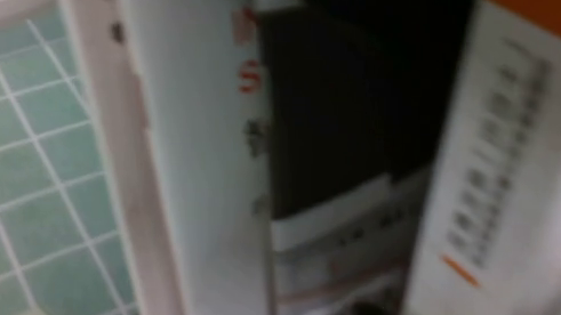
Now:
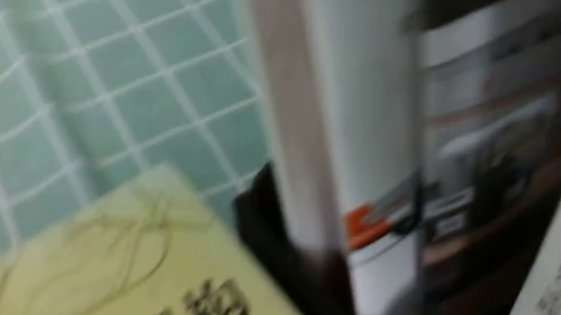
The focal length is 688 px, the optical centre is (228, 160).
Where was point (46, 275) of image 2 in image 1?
out of view
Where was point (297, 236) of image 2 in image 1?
out of view
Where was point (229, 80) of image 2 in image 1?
hidden
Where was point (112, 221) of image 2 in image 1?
out of view
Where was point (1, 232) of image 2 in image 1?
out of view
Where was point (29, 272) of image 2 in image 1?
out of view
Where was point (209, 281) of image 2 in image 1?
out of view
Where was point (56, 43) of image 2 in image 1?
out of view
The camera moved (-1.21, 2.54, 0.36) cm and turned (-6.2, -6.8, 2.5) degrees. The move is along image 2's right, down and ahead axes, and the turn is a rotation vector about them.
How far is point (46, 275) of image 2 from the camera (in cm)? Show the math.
In image 1: out of view, so can't triangulate
Depth by eye ≈ 21.7 cm
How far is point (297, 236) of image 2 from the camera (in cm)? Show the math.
In image 1: out of view, so can't triangulate
Depth by eye ≈ 21.1 cm
